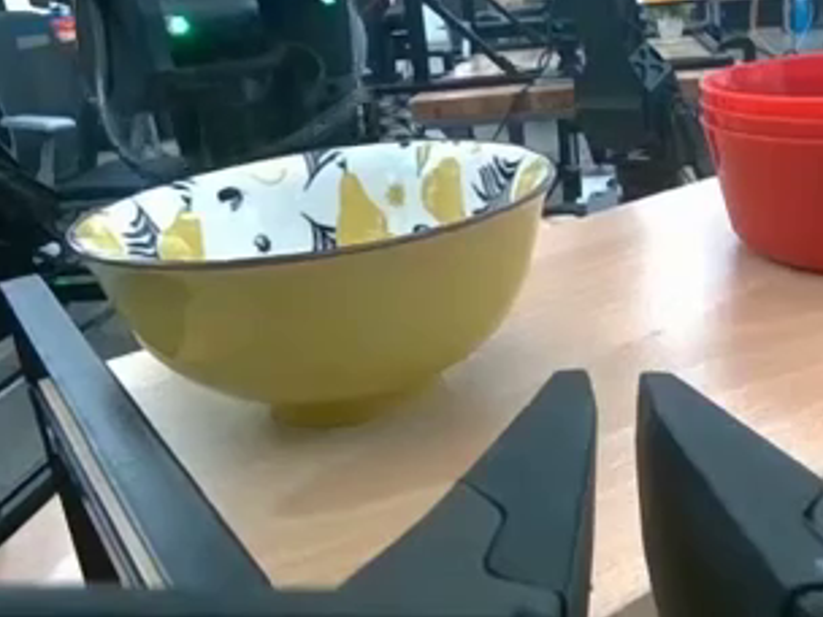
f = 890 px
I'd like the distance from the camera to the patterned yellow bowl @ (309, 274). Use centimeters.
Around 17.2 cm.
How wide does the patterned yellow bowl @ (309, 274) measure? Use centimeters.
Around 8.9 cm.
